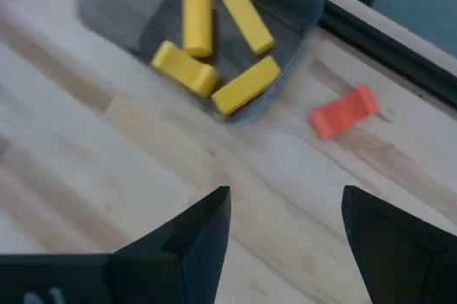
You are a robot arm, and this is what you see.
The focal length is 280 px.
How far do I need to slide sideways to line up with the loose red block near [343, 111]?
About 69 millimeters to the right.

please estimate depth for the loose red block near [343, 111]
274 millimeters or so.

